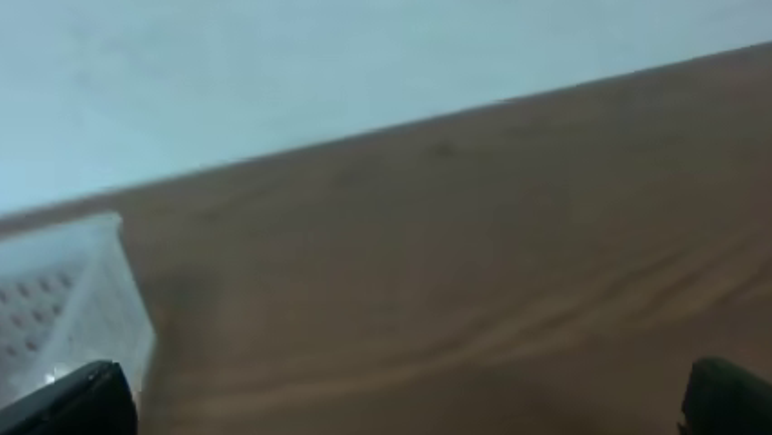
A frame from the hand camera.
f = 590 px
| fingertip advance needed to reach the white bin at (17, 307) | 23.3 centimeters |
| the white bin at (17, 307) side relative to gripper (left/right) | Left |
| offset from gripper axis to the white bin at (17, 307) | 24.3 centimeters to the left, 14.8 centimeters down |
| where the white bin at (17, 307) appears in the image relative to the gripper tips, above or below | Above |
